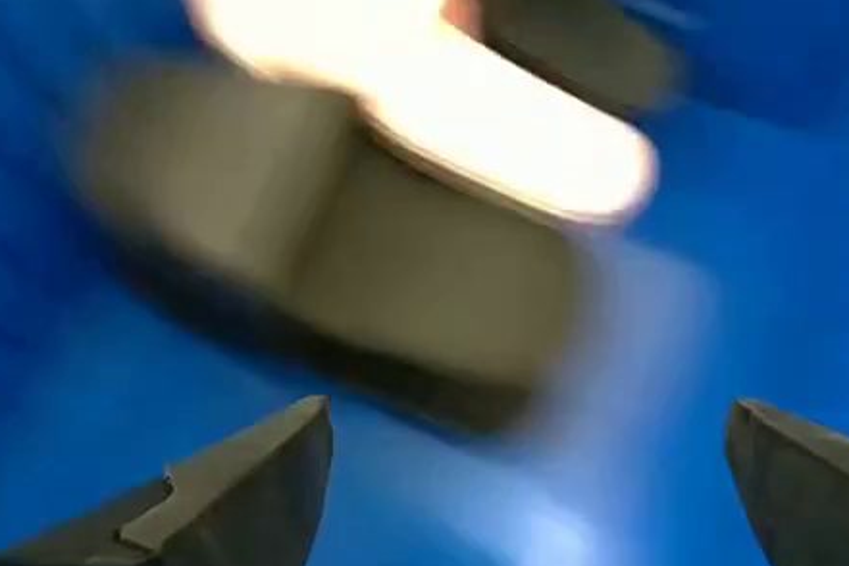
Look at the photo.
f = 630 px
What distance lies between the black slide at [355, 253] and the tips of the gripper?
0.192 metres

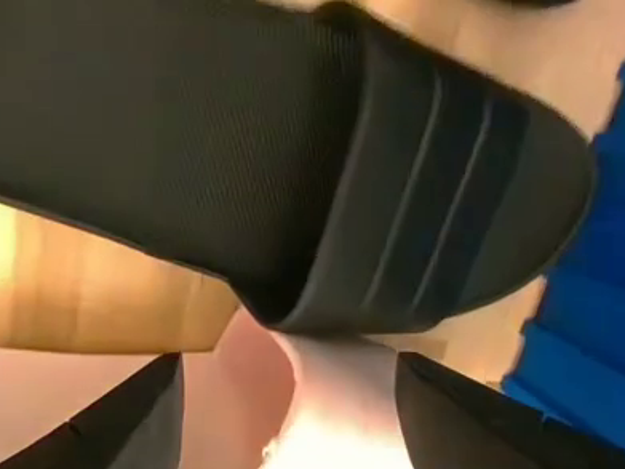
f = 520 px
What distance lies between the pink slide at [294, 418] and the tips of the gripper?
0.038 metres

